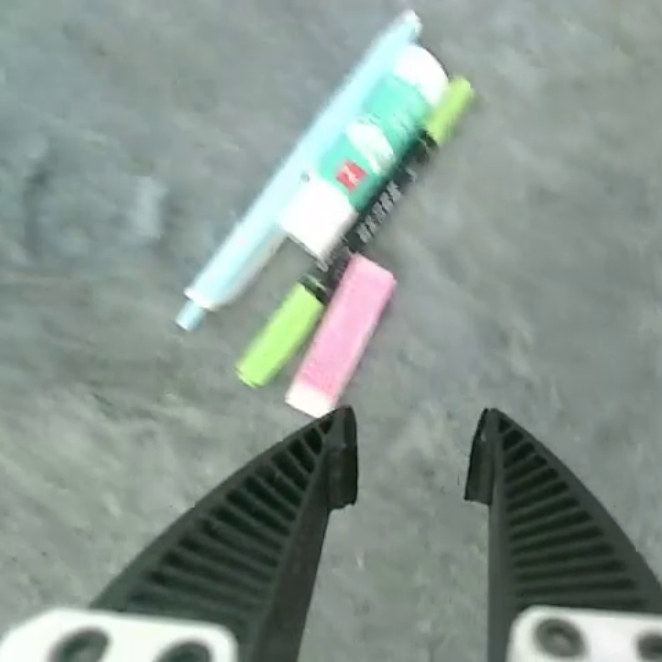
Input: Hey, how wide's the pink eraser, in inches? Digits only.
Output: 0.7
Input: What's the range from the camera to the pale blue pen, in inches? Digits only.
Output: 8.9
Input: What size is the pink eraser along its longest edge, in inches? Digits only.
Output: 2.3
